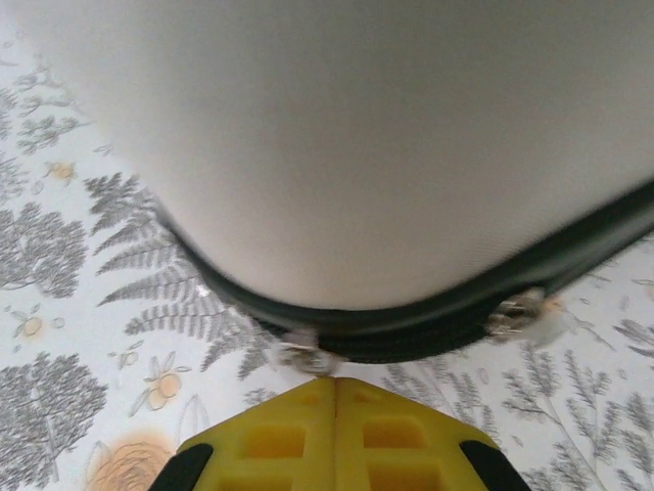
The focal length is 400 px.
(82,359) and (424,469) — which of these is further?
(82,359)

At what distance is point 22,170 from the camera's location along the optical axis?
0.24 metres

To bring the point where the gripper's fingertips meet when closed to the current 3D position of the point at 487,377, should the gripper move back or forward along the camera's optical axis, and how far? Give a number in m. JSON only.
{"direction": "forward", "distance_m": 0.092}

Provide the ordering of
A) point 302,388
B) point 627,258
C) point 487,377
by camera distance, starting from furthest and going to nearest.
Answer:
point 627,258 > point 487,377 > point 302,388

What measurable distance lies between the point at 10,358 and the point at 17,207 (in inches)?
3.59

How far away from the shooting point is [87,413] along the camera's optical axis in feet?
0.60

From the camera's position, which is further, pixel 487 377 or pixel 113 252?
pixel 113 252

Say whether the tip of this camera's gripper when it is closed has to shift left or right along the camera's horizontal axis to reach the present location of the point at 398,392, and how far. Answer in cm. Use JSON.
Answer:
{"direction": "right", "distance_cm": 3.0}

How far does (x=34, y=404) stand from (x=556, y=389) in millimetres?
243

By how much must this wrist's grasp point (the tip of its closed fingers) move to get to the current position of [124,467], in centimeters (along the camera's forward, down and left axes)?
(8.0, 6.2, 9.2)

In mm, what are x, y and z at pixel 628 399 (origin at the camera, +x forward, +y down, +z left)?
(179, 70, -136)

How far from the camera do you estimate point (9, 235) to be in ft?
0.74

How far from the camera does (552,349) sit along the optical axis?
189 millimetres

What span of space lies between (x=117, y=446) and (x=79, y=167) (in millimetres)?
165

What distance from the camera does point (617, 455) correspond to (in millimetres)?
170

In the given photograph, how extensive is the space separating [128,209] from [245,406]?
0.13 metres

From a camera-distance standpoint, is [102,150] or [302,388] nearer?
[302,388]

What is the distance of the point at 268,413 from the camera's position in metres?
0.07

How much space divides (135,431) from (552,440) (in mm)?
186

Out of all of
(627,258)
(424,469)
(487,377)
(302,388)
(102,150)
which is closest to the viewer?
(424,469)

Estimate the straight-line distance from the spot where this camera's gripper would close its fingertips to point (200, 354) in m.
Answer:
0.12

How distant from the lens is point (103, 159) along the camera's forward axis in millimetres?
246

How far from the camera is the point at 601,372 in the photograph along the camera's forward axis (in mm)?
184

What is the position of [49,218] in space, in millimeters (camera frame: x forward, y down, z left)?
(229, -16, 163)

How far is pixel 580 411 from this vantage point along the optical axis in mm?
177

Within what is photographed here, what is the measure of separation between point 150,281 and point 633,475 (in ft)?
0.79

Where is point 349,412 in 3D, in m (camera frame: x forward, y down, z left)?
(0.073, 0.031, -0.004)
